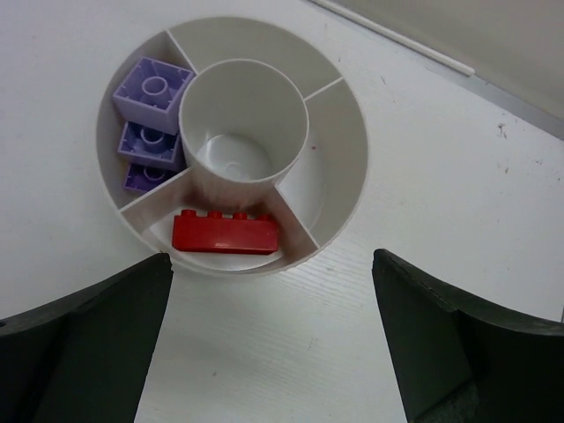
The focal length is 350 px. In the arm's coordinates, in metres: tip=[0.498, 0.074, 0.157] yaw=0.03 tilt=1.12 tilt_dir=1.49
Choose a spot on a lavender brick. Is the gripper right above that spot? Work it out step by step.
Lavender brick: pixel (147, 96)
Where the gripper would land: (243, 276)
Gap right in the image ≈ -0.061 m
Gap up in the image ≈ 0.088 m
Image right, in the arm's axes = (cos(yaw), sin(yaw)) = (cos(0.03), sin(0.03)) = (1.000, 0.030)
Image up, in the arm's axes = (-sin(yaw), cos(yaw)) = (-0.030, 1.000)
Move = gap right · image right + gap up · image up = -0.061 · (1.000, 0.030) + 0.088 · (-0.030, 1.000) = (-0.064, 0.086) m
Target = tip + move = (0.498, 0.074) + (-0.064, 0.086) = (0.434, 0.160) m
Distance to move = √((-0.064)² + 0.086²) = 0.107 m
Lined up (within 0.02 m)? 0.107 ≥ 0.02, so no
